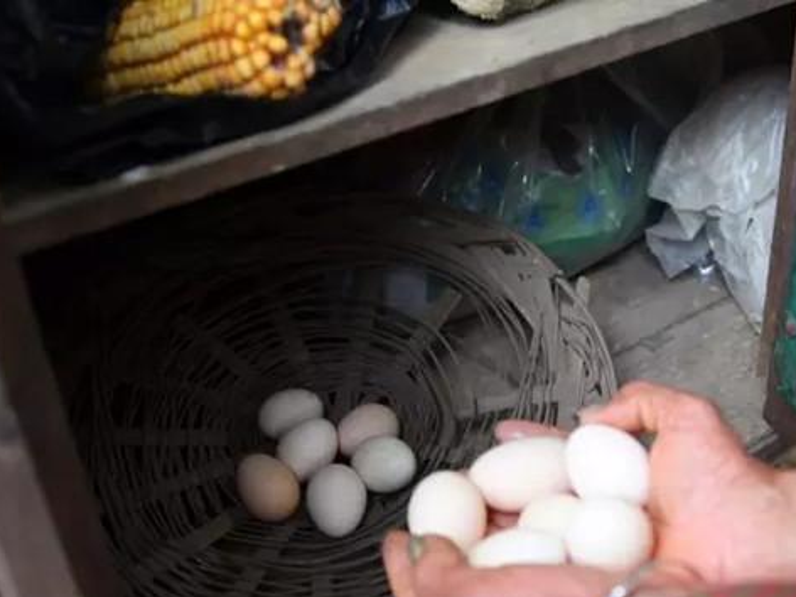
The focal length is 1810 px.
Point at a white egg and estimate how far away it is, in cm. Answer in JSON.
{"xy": [521, 473], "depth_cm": 111.7}
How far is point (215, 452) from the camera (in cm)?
133.5
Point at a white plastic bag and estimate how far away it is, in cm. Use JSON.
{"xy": [731, 177], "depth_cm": 147.7}
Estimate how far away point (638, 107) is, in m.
1.551
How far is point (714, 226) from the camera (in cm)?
152.0
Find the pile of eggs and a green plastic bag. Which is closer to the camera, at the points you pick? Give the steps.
Pile of eggs: at (545, 503), depth ≈ 108.9 cm
Green plastic bag: at (555, 169), depth ≈ 149.4 cm
Compare the depths: 108.9 < 149.4
Answer: pile of eggs
